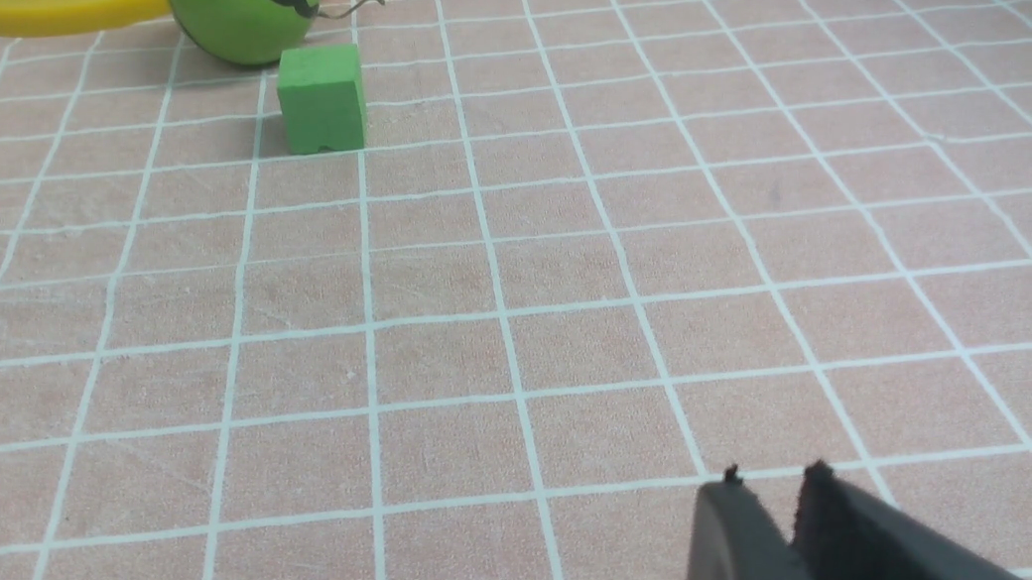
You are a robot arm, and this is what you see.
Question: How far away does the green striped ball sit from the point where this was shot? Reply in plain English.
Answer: Somewhere near 17.3 in.

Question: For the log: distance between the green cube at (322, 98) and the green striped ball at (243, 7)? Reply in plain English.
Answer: That's roughly 3.3 in.

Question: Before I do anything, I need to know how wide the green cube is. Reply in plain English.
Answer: 1.5 in wide.

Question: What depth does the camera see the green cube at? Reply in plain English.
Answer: 15.6 in, roughly.

